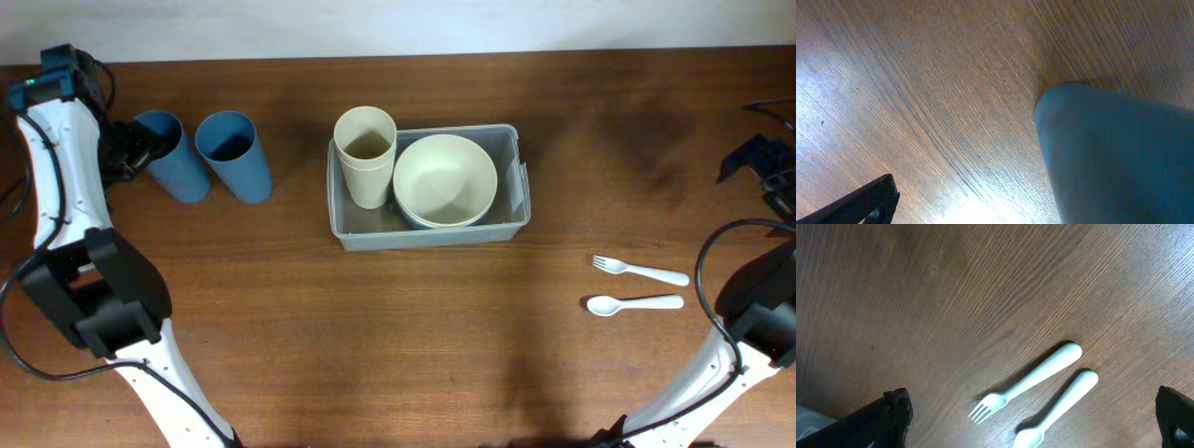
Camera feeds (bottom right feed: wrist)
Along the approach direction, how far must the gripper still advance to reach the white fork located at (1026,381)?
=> around 13.7 cm
